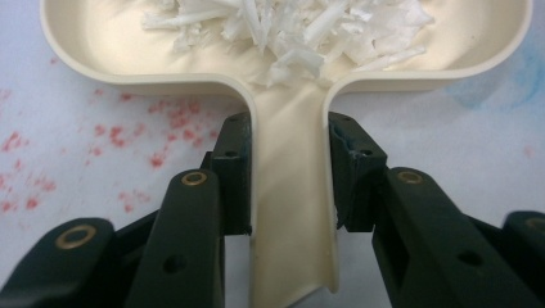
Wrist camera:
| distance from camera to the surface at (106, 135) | 11.4cm. |
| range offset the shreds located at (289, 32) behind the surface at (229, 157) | 3.1cm. |
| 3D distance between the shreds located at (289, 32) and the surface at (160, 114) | 6.1cm. |
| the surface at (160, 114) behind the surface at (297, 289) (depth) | 2.5cm. |
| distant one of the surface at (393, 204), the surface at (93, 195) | The surface at (93, 195). |
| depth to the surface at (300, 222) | 9.5cm. |
